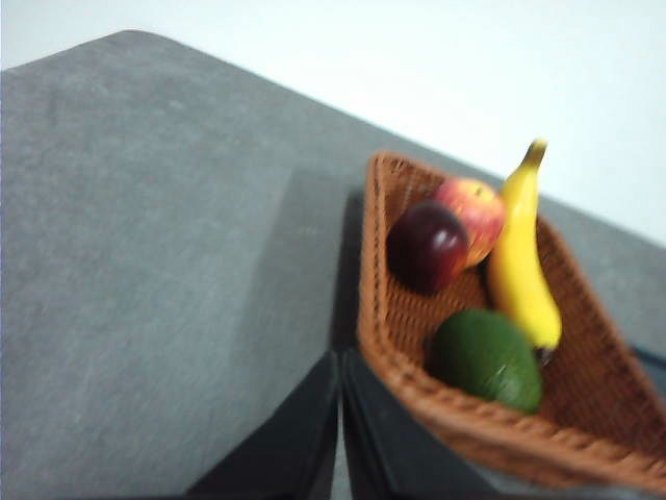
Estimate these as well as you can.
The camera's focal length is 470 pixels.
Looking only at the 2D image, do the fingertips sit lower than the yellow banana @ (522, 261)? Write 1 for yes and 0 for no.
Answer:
1
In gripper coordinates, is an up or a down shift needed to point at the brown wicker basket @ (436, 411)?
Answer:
down
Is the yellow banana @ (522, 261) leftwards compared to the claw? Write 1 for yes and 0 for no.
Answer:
0
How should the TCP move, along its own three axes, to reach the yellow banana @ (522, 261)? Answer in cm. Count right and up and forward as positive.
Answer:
[14.7, -7.2, 25.3]
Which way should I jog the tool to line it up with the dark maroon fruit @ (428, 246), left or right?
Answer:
right
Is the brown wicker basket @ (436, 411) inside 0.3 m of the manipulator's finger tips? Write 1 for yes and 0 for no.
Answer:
1
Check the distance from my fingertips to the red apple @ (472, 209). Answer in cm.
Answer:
28.9
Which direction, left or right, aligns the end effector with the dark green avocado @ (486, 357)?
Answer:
right
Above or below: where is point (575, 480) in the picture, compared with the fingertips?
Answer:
below
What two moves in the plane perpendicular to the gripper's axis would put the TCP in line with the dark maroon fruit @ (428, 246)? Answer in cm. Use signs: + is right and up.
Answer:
[6.2, -4.6]
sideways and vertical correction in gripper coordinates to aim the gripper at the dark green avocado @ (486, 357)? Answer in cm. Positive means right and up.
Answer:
[7.9, -7.5]
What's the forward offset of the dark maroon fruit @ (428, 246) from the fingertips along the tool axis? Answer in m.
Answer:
0.218
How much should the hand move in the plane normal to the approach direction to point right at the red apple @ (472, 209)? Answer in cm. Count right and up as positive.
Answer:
[10.6, -3.3]
